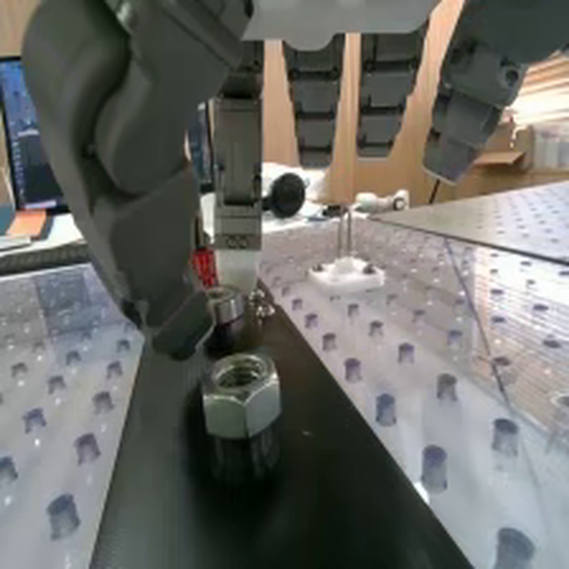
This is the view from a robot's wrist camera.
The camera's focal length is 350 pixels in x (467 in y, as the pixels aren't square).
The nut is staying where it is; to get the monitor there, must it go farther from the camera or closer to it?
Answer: closer
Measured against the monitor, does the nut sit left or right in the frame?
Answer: right
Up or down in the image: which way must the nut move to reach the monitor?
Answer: up
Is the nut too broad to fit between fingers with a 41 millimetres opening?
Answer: no
